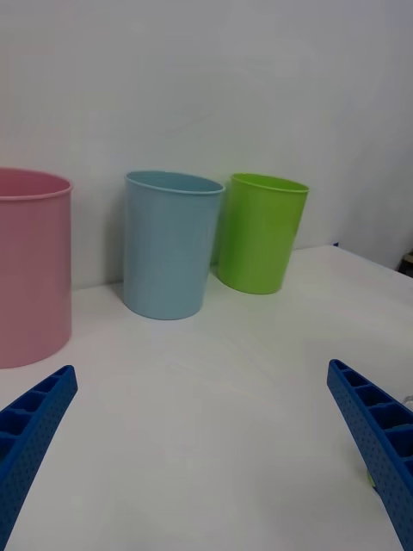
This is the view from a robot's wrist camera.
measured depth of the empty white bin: no empty white bin visible
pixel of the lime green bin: (259, 231)
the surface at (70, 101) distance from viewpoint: 18 inches
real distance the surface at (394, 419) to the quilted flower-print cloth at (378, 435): not in frame
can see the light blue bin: Y
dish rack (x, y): not in view
